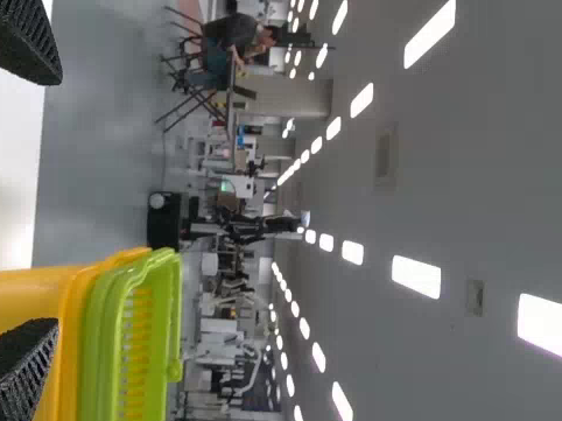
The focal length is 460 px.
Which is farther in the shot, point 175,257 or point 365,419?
point 365,419

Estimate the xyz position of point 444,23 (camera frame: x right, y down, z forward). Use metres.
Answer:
(1.503, -1.722, 4.292)

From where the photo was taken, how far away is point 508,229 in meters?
3.145

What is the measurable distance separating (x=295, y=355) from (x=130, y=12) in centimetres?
807.8

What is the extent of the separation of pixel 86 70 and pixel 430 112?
323.0 centimetres

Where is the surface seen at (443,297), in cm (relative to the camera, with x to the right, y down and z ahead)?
(138.9, 75.1, 406.3)

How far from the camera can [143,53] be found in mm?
3853

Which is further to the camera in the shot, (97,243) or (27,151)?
(97,243)

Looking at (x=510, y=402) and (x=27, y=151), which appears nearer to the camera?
(x=27, y=151)

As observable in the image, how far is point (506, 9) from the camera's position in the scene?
10.871 feet

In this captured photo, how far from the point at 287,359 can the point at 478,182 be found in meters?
7.253

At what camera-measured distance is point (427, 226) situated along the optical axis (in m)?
4.485

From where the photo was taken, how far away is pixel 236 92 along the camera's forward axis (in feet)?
15.454

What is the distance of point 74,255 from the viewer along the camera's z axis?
255.5cm

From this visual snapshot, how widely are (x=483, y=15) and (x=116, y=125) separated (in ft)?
9.601

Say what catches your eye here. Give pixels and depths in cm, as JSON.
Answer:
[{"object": "yellow basket", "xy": [13, 299], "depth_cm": 26.1}]

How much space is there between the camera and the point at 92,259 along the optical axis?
9.430 ft

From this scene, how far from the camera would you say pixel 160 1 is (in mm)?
4345
